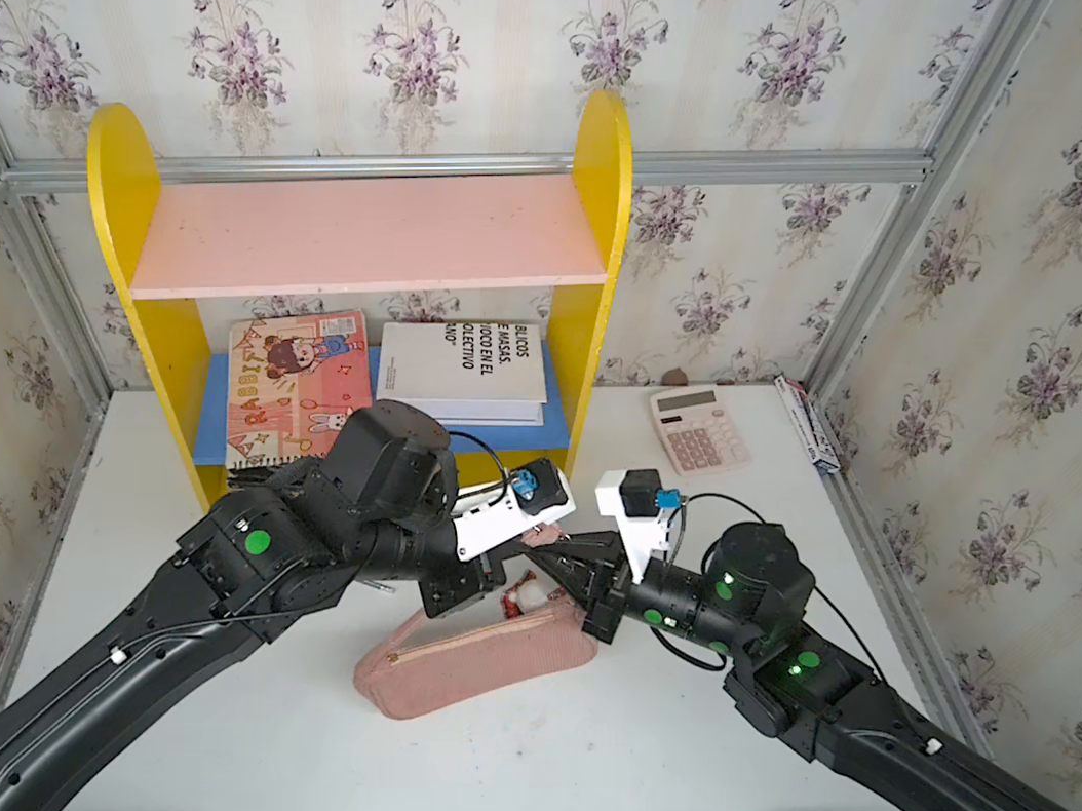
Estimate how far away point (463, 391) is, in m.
0.972
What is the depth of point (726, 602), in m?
0.576
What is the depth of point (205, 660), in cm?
42.2
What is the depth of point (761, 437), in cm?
116.4
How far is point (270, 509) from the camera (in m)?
0.455
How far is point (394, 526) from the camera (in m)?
0.513
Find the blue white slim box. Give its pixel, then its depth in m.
(807, 415), 1.200 m
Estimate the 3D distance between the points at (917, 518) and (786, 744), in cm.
63.7
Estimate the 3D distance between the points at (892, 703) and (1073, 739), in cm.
46.2
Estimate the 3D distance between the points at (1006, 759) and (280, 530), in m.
0.962
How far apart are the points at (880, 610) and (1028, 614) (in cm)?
15.7
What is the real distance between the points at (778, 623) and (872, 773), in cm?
11.4
